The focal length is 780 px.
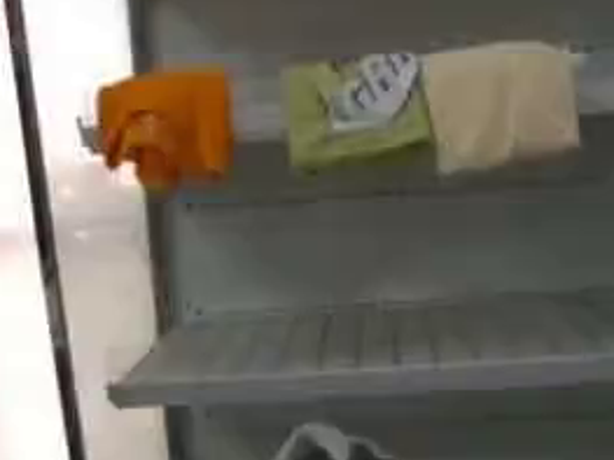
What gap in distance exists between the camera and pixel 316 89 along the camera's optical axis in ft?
3.466

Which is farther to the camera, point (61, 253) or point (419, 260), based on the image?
point (61, 253)

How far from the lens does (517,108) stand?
3.356 ft

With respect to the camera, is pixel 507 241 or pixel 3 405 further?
pixel 3 405

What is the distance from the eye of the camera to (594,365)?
3.378ft

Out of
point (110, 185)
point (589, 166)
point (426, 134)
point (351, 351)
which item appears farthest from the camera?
point (110, 185)

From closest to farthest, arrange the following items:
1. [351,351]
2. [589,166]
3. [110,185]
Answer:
[351,351], [589,166], [110,185]

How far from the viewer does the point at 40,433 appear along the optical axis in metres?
1.795

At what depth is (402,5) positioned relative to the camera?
1.418 meters

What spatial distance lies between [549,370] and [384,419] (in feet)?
1.544

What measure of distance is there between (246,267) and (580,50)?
0.716 meters

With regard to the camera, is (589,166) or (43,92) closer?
(589,166)

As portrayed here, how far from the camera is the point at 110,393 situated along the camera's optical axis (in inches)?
43.49

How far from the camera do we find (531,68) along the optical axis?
40.28 inches

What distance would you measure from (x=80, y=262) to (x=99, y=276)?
51 millimetres

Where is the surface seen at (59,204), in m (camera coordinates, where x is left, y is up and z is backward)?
(0.539, 0.052, -1.714)

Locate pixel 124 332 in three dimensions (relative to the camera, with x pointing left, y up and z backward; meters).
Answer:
(0.406, -0.231, -1.722)

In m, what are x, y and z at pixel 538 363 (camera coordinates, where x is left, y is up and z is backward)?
(-0.316, -0.182, -1.035)

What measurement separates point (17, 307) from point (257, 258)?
0.662m

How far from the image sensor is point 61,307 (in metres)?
1.018

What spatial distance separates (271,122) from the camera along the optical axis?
1.078 metres

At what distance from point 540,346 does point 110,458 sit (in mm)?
930

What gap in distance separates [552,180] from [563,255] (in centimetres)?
13.7
